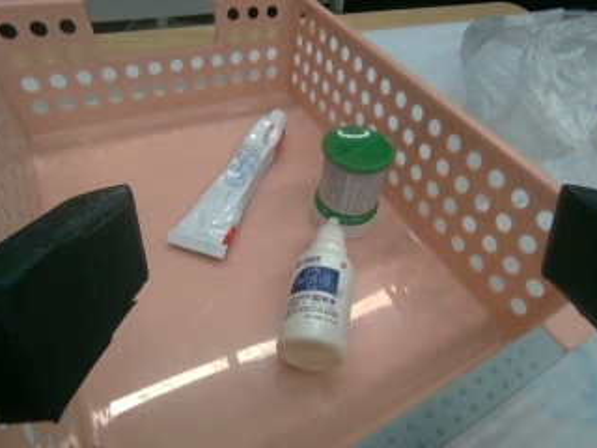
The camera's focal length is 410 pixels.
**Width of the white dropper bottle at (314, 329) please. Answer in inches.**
1.0 in

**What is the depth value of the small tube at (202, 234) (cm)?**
22.1 cm

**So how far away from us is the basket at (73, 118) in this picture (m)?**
0.274 m

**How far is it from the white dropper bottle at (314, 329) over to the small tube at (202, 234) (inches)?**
3.5 in

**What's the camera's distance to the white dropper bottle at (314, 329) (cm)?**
16.9 cm

